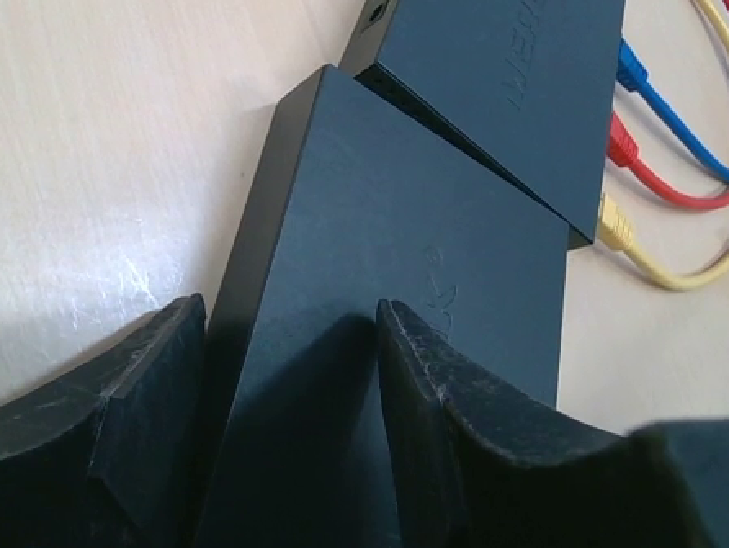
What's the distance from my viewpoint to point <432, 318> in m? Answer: 0.163
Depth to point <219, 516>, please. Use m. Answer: 0.120
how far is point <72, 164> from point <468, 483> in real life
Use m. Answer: 0.117
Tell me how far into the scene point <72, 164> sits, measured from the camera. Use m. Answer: 0.141
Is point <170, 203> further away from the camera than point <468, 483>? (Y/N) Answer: Y
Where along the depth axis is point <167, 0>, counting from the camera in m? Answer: 0.164
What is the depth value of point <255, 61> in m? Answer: 0.178
